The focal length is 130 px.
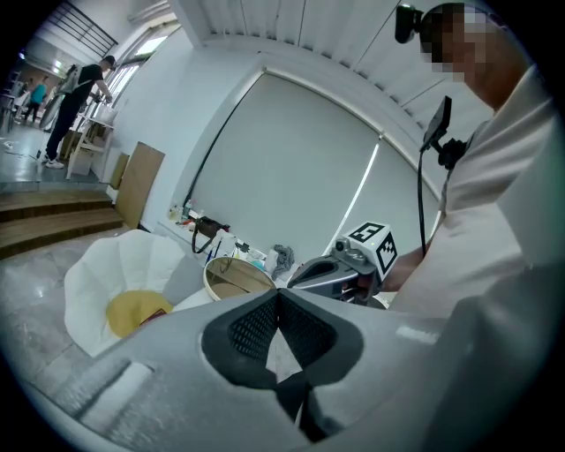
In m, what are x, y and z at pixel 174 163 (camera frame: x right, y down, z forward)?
(-1.148, -0.643, 1.122)

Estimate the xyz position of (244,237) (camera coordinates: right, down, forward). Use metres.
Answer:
(-0.433, 0.149, 1.479)

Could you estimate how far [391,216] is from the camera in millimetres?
1490

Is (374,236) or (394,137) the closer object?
(374,236)

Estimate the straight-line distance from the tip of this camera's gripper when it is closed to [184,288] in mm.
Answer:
957

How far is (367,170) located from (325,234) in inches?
37.57

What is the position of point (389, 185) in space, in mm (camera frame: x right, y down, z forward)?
(1411, -502, 1439)

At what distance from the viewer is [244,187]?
1418 millimetres

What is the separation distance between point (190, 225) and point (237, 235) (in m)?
0.530

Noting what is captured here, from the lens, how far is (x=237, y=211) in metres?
1.446

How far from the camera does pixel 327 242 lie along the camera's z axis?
1.499 metres

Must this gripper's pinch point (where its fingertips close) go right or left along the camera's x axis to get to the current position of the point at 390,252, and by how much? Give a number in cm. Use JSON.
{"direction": "right", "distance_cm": 16.9}

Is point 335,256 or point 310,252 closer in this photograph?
point 335,256

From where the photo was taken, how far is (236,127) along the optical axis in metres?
1.331

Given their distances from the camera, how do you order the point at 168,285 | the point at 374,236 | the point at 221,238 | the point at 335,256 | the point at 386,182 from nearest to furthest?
1. the point at 374,236
2. the point at 335,256
3. the point at 168,285
4. the point at 221,238
5. the point at 386,182

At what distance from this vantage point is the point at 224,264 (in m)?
1.192

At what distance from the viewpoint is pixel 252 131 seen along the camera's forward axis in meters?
1.343

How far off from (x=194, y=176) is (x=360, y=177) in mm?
1977

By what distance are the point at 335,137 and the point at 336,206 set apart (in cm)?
83.2

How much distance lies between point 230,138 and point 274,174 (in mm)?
698

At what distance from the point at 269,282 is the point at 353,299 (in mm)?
1088

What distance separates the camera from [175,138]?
3.545 ft

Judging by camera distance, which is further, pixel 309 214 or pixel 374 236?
pixel 309 214

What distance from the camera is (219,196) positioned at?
4.674 feet

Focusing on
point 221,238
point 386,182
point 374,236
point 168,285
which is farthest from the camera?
point 386,182

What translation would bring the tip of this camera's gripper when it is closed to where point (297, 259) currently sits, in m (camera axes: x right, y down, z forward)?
(0.175, 0.367, 1.406)

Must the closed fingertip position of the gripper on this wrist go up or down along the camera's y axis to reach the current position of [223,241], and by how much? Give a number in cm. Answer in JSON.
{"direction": "down", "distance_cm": 12.2}
